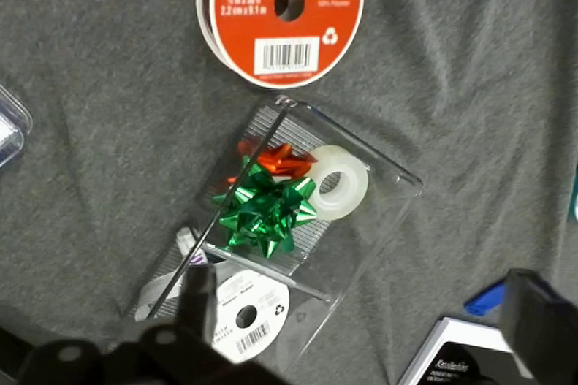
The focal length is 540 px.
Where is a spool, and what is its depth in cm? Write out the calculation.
Pixel: (279, 13)
Endpoints: (200, 27), (357, 27)
Size in the image = 357 − 200 = 157 px
Real size ≈ 9.7 cm
Distance = focal length × real size ÷ size in the image = 540 × 9.7 ÷ 157 = 33.4 cm
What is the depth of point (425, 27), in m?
0.370
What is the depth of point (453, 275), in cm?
49.6
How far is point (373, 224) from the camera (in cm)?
43.5
